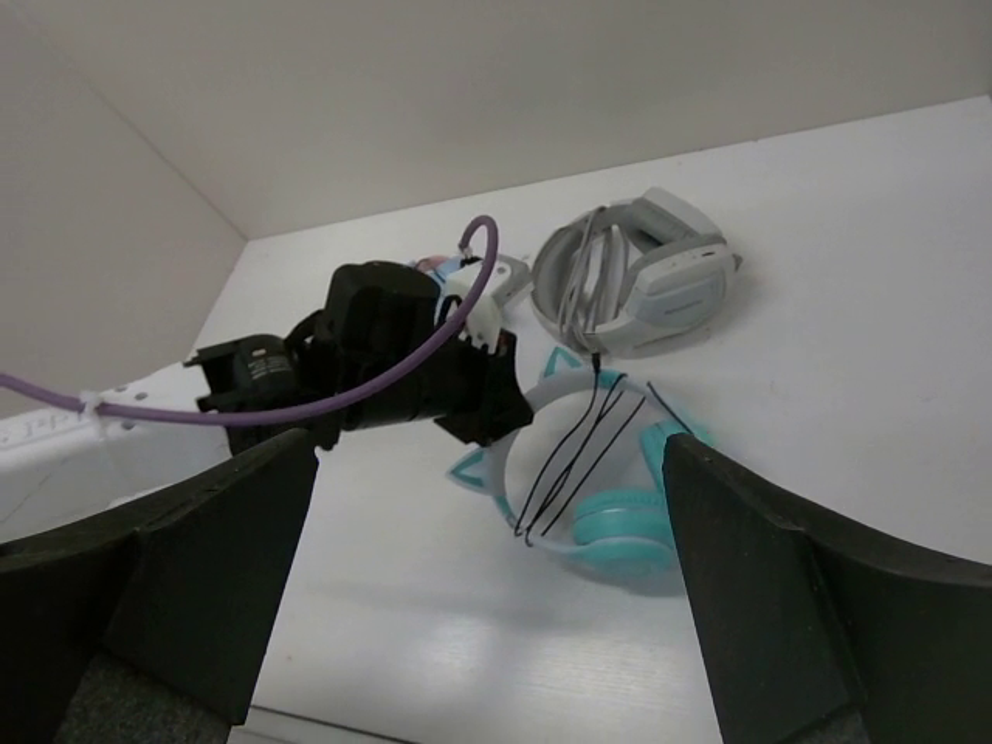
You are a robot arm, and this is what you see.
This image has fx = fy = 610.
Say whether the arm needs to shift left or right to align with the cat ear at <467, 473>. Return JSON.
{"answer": "left"}
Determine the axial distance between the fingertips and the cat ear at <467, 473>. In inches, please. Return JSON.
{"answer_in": 8}
